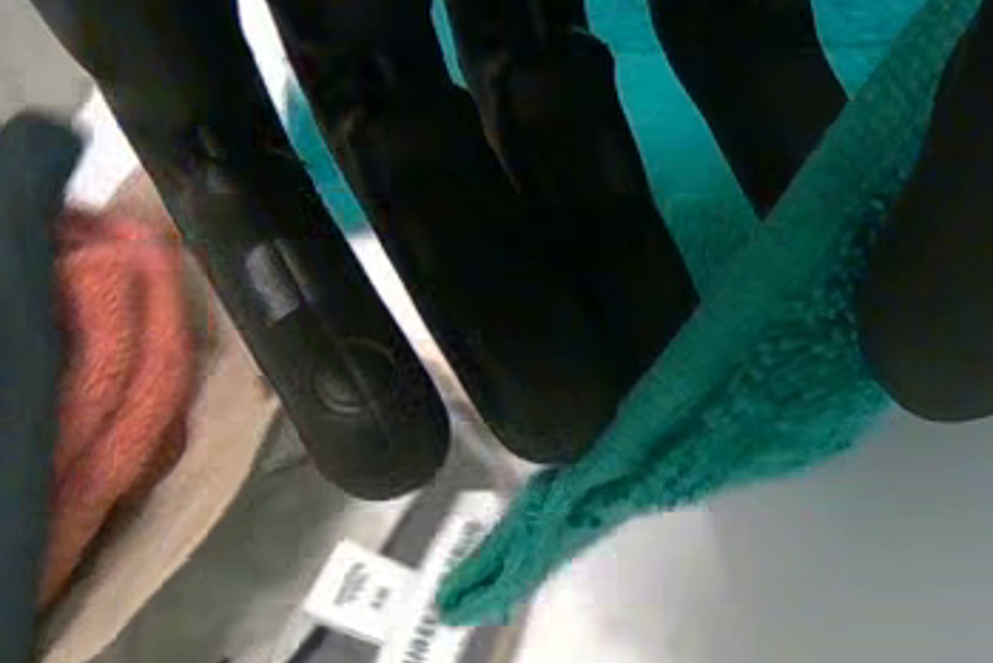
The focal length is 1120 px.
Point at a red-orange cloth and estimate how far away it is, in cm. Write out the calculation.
Position in the image: (123, 311)
Edge pixels: (58, 407), (186, 413)
Apparent size = sqrt((186 - 58)^2 + (413 - 407)^2) = 128 px
True size: about 3.4 cm
Depth = focal length * true size / apparent size = 1120 * 3.4 / 128 = 29.8 cm
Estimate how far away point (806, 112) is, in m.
0.16
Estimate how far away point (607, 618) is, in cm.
24.5
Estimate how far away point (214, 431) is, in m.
0.31
